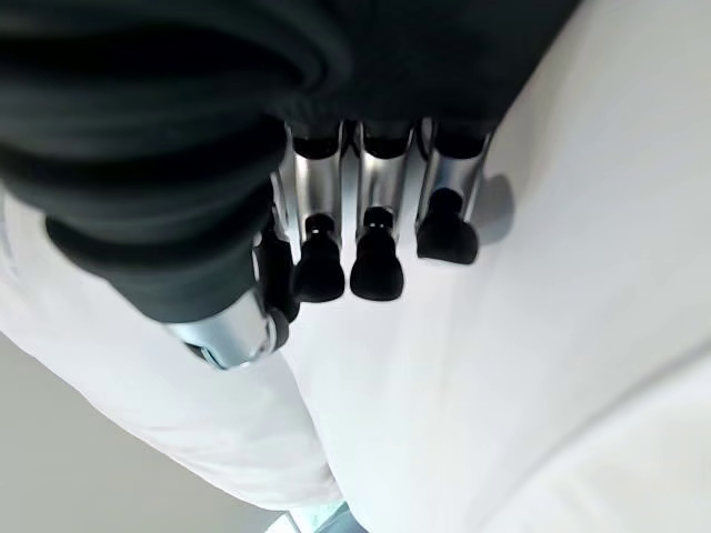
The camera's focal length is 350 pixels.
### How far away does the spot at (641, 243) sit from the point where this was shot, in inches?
3.7 inches

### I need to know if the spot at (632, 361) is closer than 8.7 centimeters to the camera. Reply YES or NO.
NO

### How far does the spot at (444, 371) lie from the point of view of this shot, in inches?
7.6 inches

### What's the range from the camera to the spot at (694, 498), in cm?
11.9 centimeters

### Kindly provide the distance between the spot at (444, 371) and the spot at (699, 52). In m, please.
0.157 meters

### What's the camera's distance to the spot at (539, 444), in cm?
16.6 centimeters

